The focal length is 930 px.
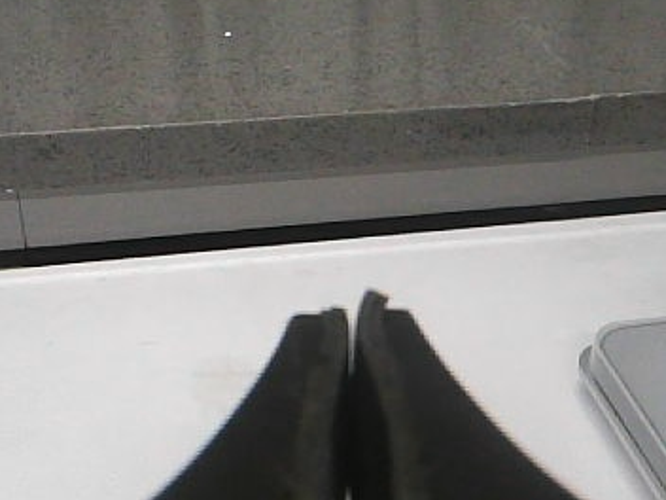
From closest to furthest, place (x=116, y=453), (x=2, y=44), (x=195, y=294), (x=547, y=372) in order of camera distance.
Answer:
(x=116, y=453) → (x=547, y=372) → (x=195, y=294) → (x=2, y=44)

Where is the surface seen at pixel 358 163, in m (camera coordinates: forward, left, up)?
(0.594, -0.016, 0.055)

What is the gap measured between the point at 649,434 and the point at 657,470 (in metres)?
0.016

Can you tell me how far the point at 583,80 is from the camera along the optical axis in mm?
616

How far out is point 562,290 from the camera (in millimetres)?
579

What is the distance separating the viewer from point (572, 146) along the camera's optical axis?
0.612 meters

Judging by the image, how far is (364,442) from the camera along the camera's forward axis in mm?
105

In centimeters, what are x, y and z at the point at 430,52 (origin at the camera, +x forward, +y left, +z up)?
(66.1, -7.1, 14.3)

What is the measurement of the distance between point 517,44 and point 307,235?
0.214 m

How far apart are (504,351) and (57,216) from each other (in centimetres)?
28.8

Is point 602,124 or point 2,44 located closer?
point 602,124

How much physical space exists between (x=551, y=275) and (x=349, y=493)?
1.648ft

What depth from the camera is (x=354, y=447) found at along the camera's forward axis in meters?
0.110

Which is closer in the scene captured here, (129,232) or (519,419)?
(519,419)

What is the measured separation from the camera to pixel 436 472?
8.1 cm

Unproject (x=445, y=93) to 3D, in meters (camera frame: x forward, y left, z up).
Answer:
(0.599, -0.074, 0.102)

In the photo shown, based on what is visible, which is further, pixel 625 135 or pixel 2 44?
pixel 2 44

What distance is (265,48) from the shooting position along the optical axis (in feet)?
2.196

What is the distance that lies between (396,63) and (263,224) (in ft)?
0.484

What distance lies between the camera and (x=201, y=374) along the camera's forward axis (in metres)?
0.519

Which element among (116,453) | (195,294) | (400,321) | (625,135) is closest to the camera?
(400,321)

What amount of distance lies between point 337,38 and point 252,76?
0.314 feet

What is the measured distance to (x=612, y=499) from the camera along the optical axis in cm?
44.3
